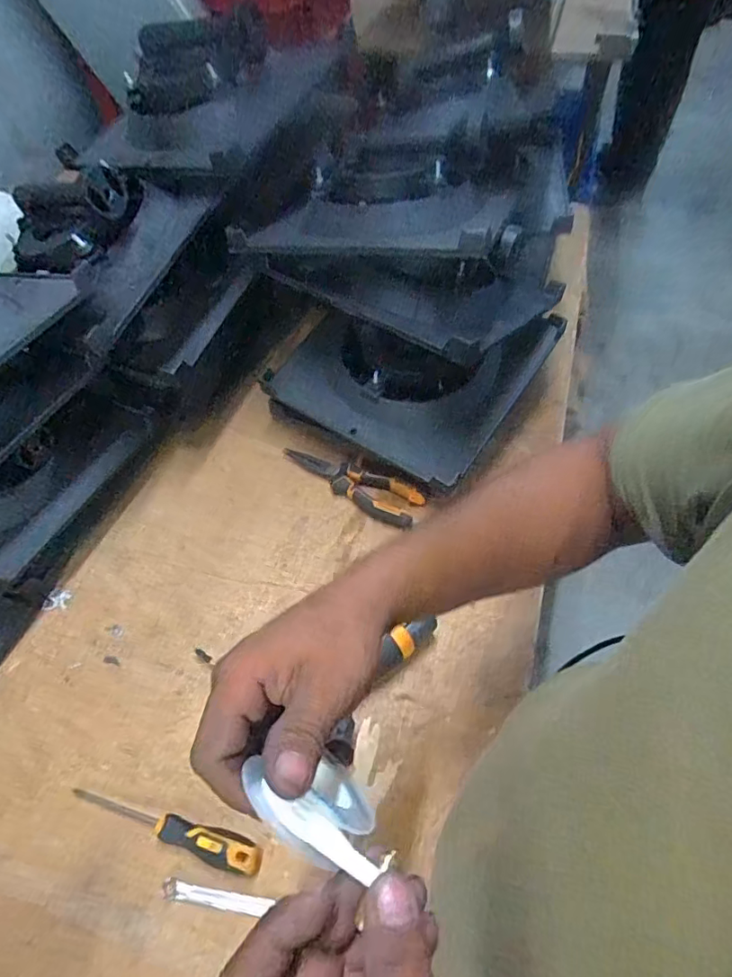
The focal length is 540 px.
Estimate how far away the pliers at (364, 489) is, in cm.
71.1
